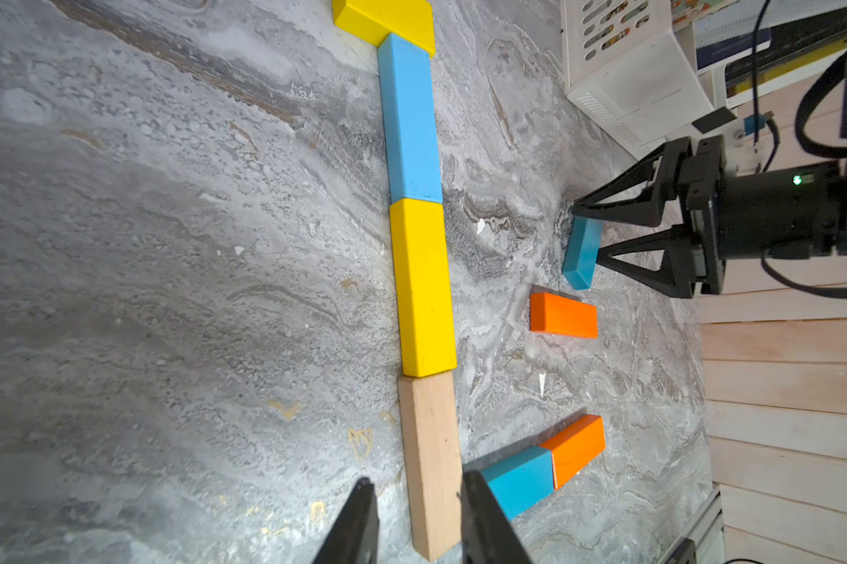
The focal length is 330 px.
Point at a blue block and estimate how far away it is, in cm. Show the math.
Pixel: (406, 94)
Edge pixels: (402, 38), (417, 199)
Apparent span = sqrt((417 - 402)^2 + (199 - 38)^2) = 162 px
Actual span: about 8.5 cm
Distance = focal length * actual span / apparent span = 330 * 8.5 / 162 = 17.3 cm
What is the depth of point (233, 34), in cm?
14.2
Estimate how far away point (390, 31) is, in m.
0.179
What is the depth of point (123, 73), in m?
0.118
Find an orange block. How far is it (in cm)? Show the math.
Pixel: (576, 445)
Edge pixels: (563, 430), (585, 464)
Apparent span = sqrt((585 - 563)^2 + (464 - 430)^2) = 40 px
Actual span: about 3.5 cm
Distance = focal length * actual span / apparent span = 330 * 3.5 / 40 = 28.9 cm
